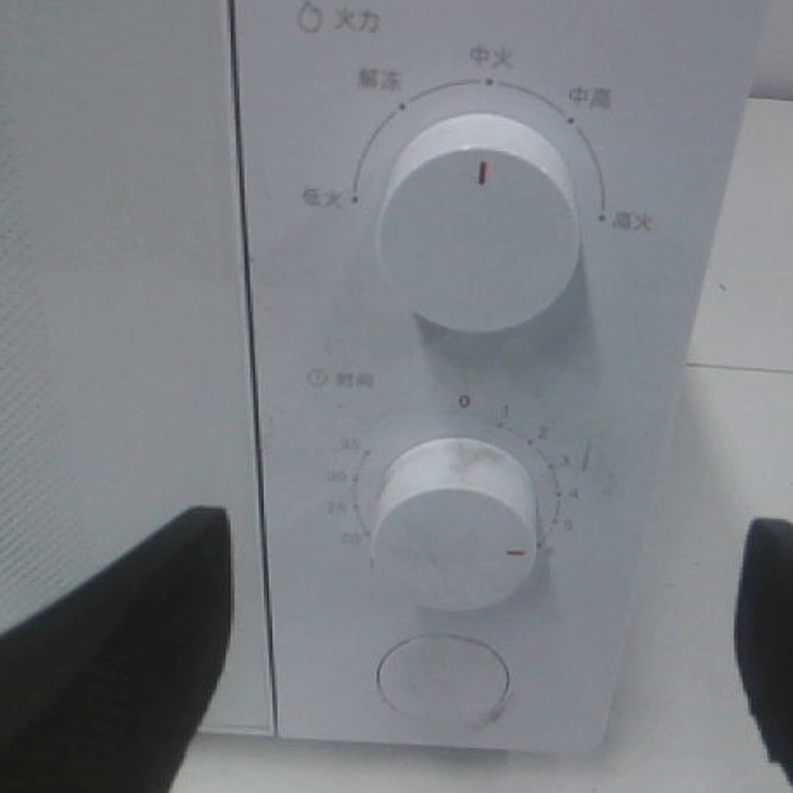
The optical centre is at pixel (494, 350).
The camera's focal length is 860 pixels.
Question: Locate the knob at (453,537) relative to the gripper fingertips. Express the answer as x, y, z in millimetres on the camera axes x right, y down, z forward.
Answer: [-9, 10, 69]

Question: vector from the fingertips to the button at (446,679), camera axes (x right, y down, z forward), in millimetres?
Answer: [-13, 57, 113]

